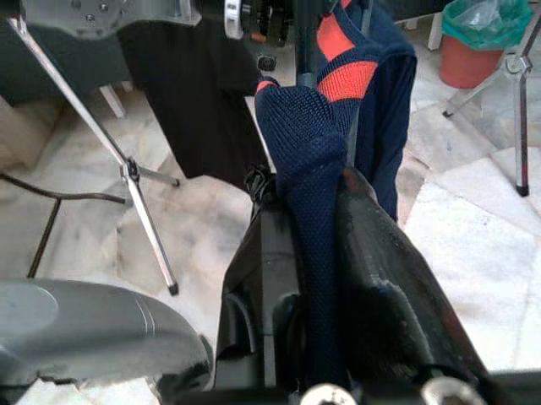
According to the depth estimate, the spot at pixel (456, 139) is forty-four inches from the camera.
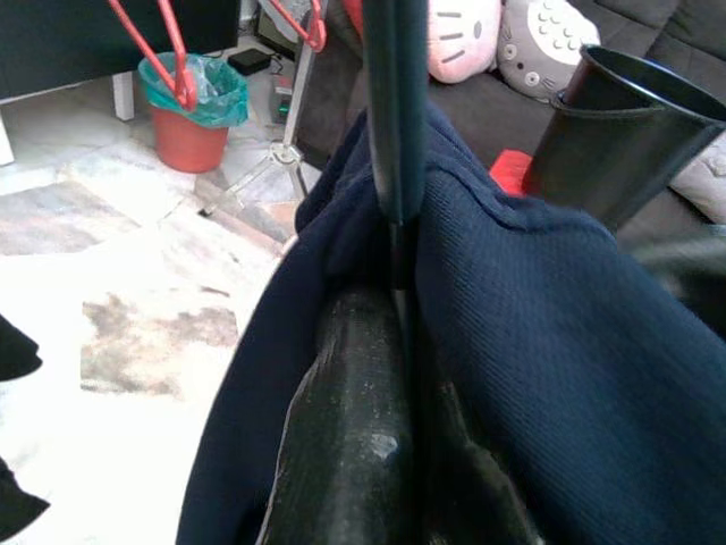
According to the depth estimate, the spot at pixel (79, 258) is thirty-eight inches from the camera.
